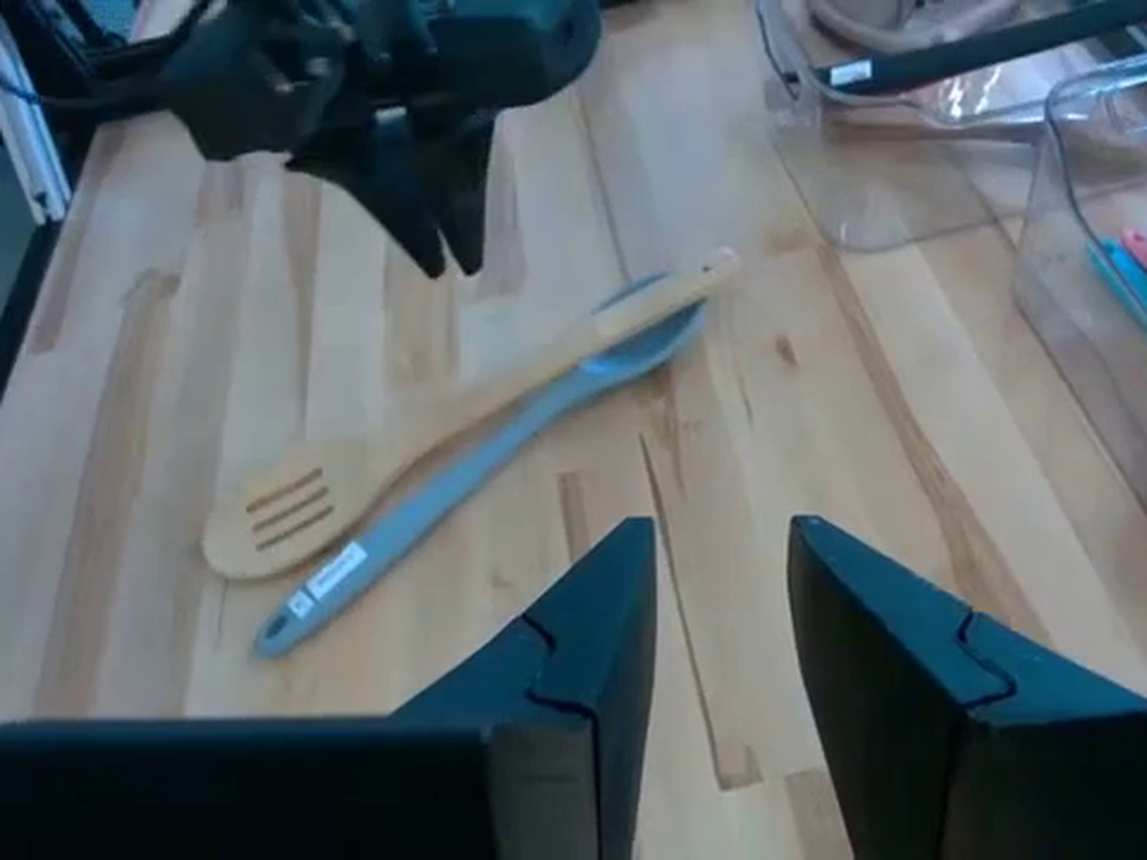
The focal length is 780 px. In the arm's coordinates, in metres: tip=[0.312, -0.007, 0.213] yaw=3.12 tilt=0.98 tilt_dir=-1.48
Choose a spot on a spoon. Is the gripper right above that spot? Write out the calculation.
Spoon: pixel (345, 576)
Spot straight below the gripper: (787, 810)
Gap right in the image ≈ -0.191 m
Gap up in the image ≈ 0.098 m
Image right, in the arm's axes = (cos(yaw), sin(yaw)) = (cos(3.12), sin(3.12)) = (-1.000, 0.022)
Image up, in the arm's axes = (-sin(yaw), cos(yaw)) = (-0.022, -1.000)
Move = gap right × image right + gap up × image up = -0.191 × (-1.000, 0.022) + 0.098 × (-0.022, -1.000) = (0.189, -0.102) m
Target = tip + move = (0.312, -0.007) + (0.189, -0.102) = (0.501, -0.109) m
Length of the move = √(0.189² + (-0.102)²) = 0.215 m
Lined up (within 0.02 m)? 0.215 ≥ 0.02, so no
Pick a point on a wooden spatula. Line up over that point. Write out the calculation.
Wooden spatula: pixel (292, 510)
Spot straight below the gripper: (787, 810)
Gap right in the image ≈ -0.233 m
Gap up in the image ≈ 0.138 m
Image right, in the arm's axes = (cos(yaw), sin(yaw)) = (cos(3.12), sin(3.12)) = (-1.000, 0.022)
Image up, in the arm's axes = (-sin(yaw), cos(yaw)) = (-0.022, -1.000)
Move = gap right × image right + gap up × image up = -0.233 × (-1.000, 0.022) + 0.138 × (-0.022, -1.000) = (0.230, -0.143) m
Target = tip + move = (0.312, -0.007) + (0.230, -0.143) = (0.542, -0.150) m
Length of the move = √(0.230² + (-0.143)²) = 0.271 m
Lined up to begin with (within 0.02 m)? 0.271 ≥ 0.02, so no
